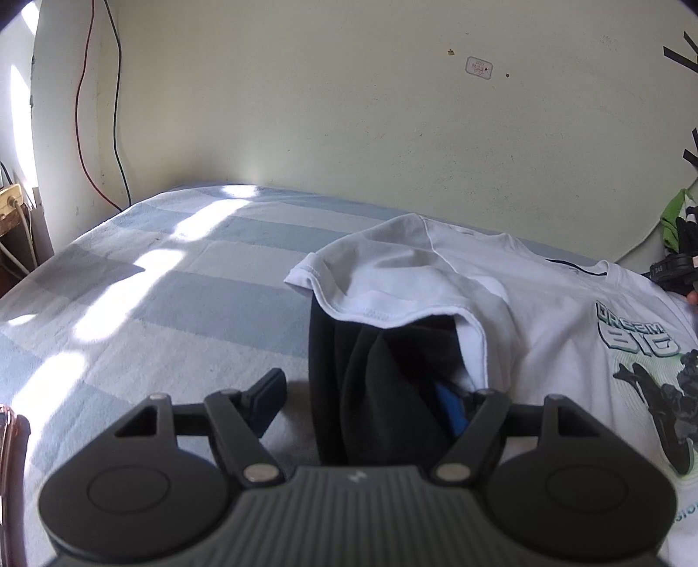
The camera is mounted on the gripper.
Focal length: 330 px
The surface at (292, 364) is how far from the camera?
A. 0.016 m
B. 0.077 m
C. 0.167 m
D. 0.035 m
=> C. 0.167 m
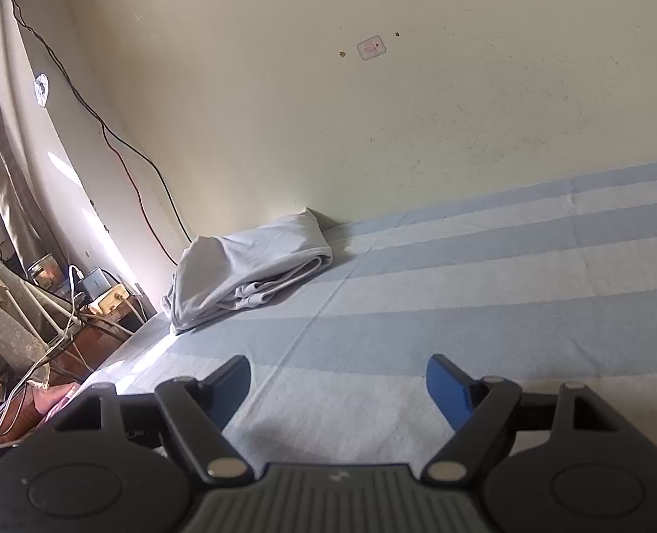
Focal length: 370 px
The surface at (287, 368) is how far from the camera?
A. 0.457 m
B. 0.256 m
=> B. 0.256 m
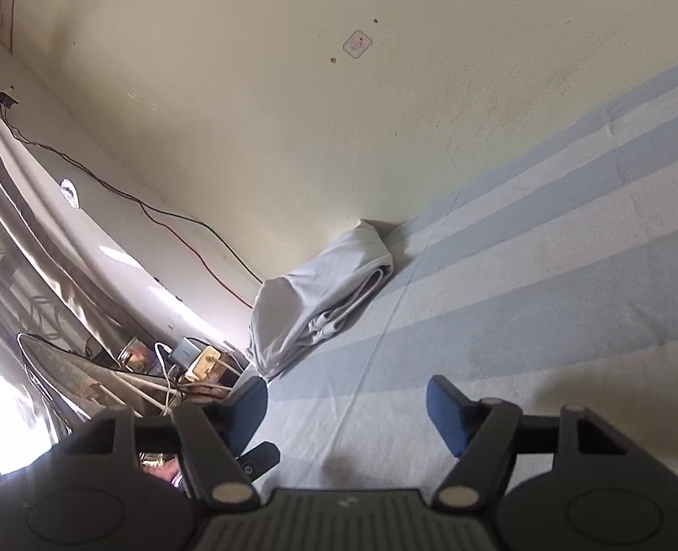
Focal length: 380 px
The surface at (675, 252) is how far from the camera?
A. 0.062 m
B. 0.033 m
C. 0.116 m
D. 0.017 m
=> C. 0.116 m
